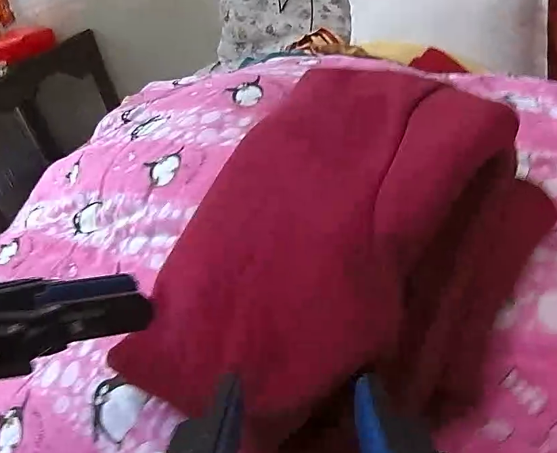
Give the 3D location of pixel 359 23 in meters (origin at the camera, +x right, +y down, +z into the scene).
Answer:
(0.158, -0.418, 0.769)

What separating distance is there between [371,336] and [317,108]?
146 millimetres

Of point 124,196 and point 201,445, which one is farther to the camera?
point 124,196

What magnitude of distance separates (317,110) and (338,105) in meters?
0.013

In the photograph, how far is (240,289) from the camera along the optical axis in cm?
18.1

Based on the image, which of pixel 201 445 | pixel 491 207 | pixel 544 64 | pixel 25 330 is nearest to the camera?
pixel 201 445

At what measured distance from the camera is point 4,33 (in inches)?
74.73

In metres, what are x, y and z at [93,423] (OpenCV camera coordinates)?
(-0.122, 0.124, 0.230)

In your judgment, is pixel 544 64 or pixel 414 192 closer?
pixel 414 192

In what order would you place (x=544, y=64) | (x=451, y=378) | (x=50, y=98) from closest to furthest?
(x=451, y=378), (x=544, y=64), (x=50, y=98)

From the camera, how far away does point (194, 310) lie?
19.0 cm

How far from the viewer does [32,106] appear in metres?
2.188

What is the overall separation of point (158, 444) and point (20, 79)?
5.748 feet

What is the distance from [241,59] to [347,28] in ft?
1.065

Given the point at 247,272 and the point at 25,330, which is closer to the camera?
the point at 25,330

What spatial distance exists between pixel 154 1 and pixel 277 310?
1651 mm

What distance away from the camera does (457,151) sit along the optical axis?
17.6 cm

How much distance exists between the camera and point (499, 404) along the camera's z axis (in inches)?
5.72

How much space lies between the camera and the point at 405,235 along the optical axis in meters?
0.162

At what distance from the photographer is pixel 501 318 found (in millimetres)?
166

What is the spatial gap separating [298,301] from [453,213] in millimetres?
80

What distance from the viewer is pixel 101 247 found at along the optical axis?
1.231ft

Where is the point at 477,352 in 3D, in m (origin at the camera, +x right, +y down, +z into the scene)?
(0.086, 0.053, 0.160)
